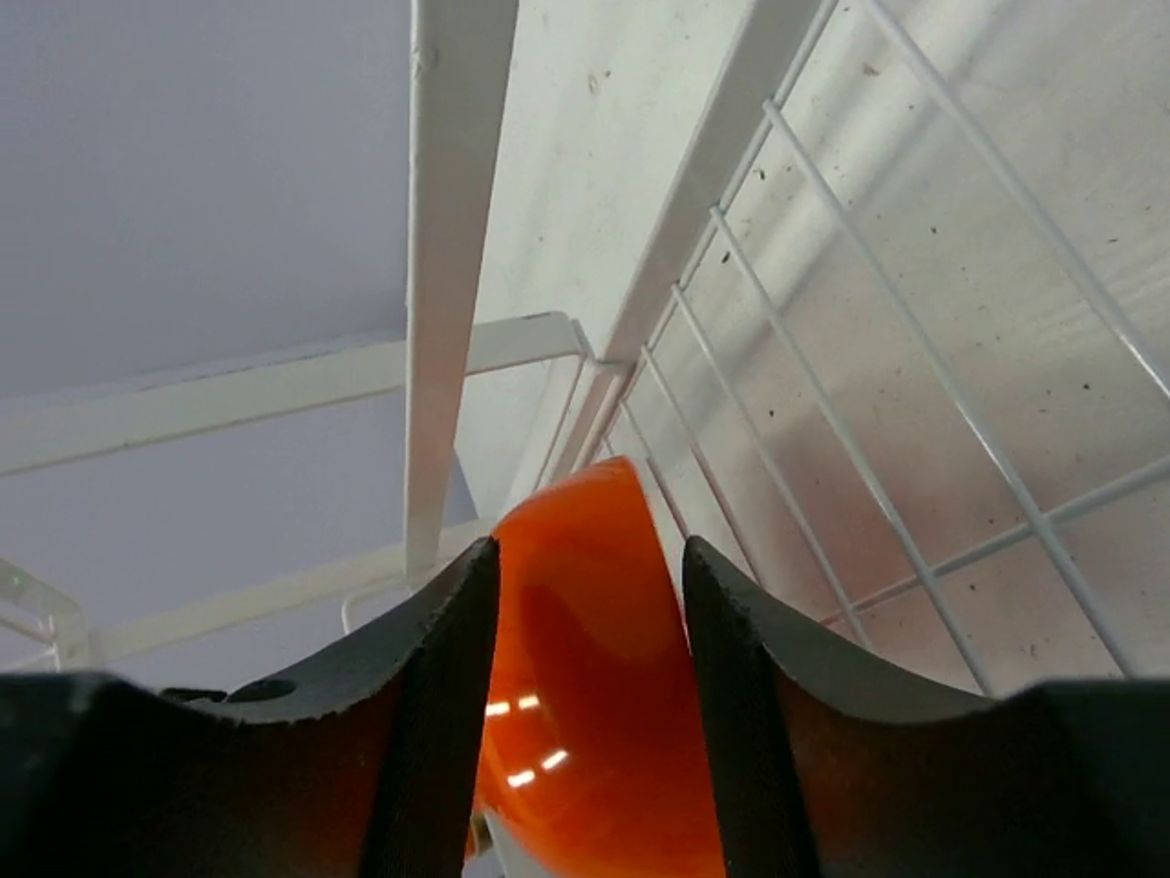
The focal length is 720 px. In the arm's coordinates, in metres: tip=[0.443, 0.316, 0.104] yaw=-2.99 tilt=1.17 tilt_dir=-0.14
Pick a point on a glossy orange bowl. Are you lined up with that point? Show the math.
Glossy orange bowl: pixel (595, 776)
Spot straight below the gripper: (592, 536)
Gap right in the image ≈ 0.032 m
Gap up in the image ≈ -0.032 m
Image right, in the arm's axes = (cos(yaw), sin(yaw)) = (cos(-2.99), sin(-2.99)) = (-0.989, -0.151)
Image up, in the arm's axes = (-sin(yaw), cos(yaw)) = (0.151, -0.989)
Move = gap right * image right + gap up * image up = 0.032 * (-0.989, -0.151) + (-0.032) * (0.151, -0.989) = (-0.036, 0.027) m
New position = tip + move = (0.443, 0.316) + (-0.036, 0.027) = (0.407, 0.343) m
Distance to move = sqrt((-0.036)^2 + 0.027^2) = 0.045 m
Lined up (within 0.02 m)? 0.045 >= 0.02, so no
